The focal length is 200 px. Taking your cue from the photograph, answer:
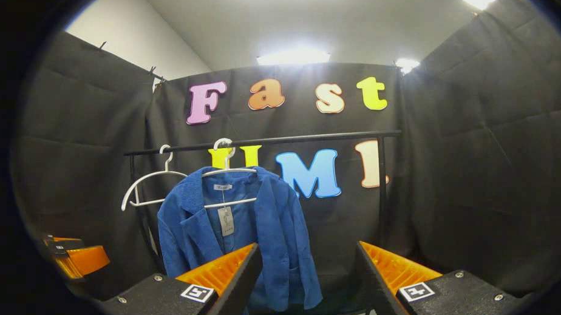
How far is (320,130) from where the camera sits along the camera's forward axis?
3.617 ft

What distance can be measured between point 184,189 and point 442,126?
3.657 feet

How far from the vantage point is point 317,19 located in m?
1.812

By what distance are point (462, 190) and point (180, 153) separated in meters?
1.535

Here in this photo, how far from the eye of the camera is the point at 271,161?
1.089 m

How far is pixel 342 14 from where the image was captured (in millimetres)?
1659

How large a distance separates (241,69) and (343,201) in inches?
45.97

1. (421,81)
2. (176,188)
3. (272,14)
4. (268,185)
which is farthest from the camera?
(272,14)

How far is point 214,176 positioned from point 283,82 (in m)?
0.928

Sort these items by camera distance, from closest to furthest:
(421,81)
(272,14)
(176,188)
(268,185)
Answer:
(176,188) → (268,185) → (421,81) → (272,14)

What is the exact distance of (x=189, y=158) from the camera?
43.91 inches

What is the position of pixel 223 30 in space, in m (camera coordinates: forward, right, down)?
(1.956, -0.832, -1.857)

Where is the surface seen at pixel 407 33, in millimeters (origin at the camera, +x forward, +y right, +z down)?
(1737, 1663, -1995)

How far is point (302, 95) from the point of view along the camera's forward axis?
115.2 centimetres

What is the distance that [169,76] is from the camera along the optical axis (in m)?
2.006

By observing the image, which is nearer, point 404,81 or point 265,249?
point 265,249

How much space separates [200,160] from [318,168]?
2.293 ft

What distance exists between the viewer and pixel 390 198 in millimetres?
977

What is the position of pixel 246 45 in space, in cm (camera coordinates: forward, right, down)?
(233.7, -54.8, -180.8)

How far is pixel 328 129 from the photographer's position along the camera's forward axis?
110.0 cm

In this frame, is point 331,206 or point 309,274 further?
point 331,206

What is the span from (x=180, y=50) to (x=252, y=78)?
186.9 centimetres

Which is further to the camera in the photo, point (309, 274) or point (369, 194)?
point (369, 194)
